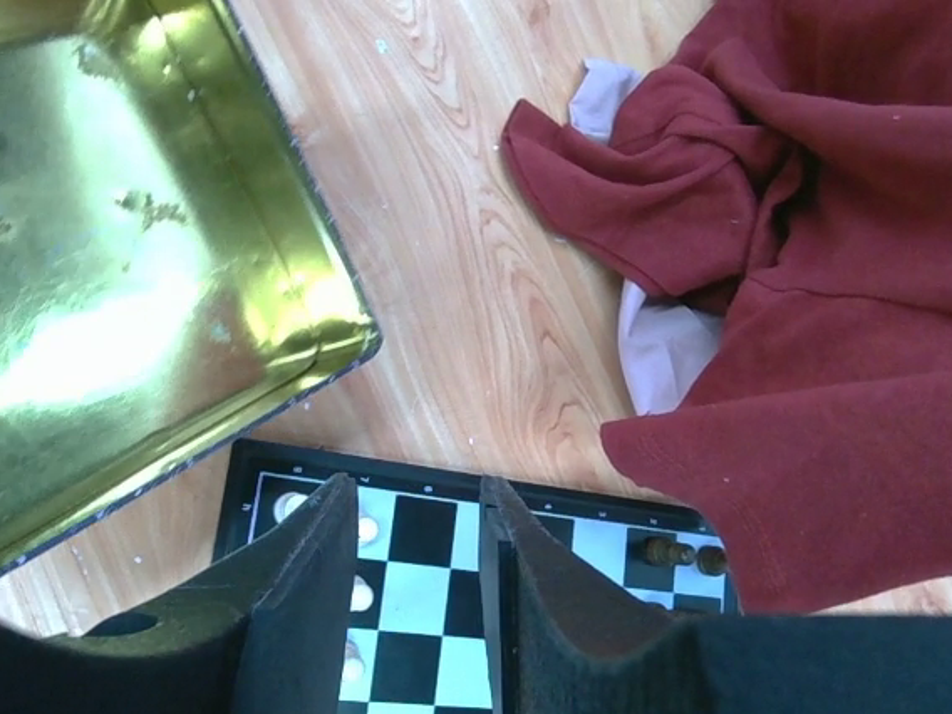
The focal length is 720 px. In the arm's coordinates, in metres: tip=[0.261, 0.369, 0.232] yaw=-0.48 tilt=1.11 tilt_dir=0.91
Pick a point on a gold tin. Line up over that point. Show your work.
Gold tin: at (41, 235)
Spot straight below the gripper: (282, 524)
Offset right in the picture ≈ -0.099 m
Offset up in the picture ≈ 0.094 m
Picture right, in the arm's axes = (cos(yaw), sin(yaw)) = (cos(-0.48), sin(-0.48)) = (0.887, -0.462)
Picture up, in the arm's axes = (-sin(yaw), cos(yaw)) = (0.462, 0.887)
Move = offset right × picture right + offset up × picture up = -0.099 × (0.887, -0.462) + 0.094 × (0.462, 0.887) = (-0.044, 0.129) m
Target = tip + move = (0.261, 0.369) + (-0.044, 0.129) = (0.217, 0.498) m
Length of the move = √((-0.044)² + 0.129²) = 0.136 m
Already lined up (within 0.02 m)? 0.136 ≥ 0.02, so no
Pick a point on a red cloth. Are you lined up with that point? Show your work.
Red cloth: at (884, 158)
Spot straight below the gripper: (282, 524)
Offset right in the picture ≈ 0.184 m
Offset up in the picture ≈ 0.129 m
Picture right, in the arm's axes = (cos(yaw), sin(yaw)) = (cos(-0.48), sin(-0.48)) = (0.887, -0.462)
Picture up, in the arm's axes = (-sin(yaw), cos(yaw)) = (0.462, 0.887)
Move = offset right × picture right + offset up × picture up = 0.184 × (0.887, -0.462) + 0.129 × (0.462, 0.887) = (0.223, 0.029) m
Target = tip + move = (0.261, 0.369) + (0.223, 0.029) = (0.484, 0.398) m
Length of the move = √(0.223² + 0.029²) = 0.225 m
Lined up (within 0.02 m)? 0.225 ≥ 0.02, so no
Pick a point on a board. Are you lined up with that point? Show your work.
Board: at (414, 708)
Spot straight below the gripper: (282, 524)
Offset right in the picture ≈ 0.063 m
Offset up in the picture ≈ -0.084 m
Picture right, in the arm's axes = (cos(yaw), sin(yaw)) = (cos(-0.48), sin(-0.48)) = (0.887, -0.462)
Picture up, in the arm's axes = (-sin(yaw), cos(yaw)) = (0.462, 0.887)
Move = offset right × picture right + offset up × picture up = 0.063 × (0.887, -0.462) + (-0.084) × (0.462, 0.887) = (0.017, -0.104) m
Target = tip + move = (0.261, 0.369) + (0.017, -0.104) = (0.278, 0.265) m
Length of the move = √(0.017² + (-0.104)²) = 0.105 m
Lined up (within 0.02 m)? 0.105 ≥ 0.02, so no
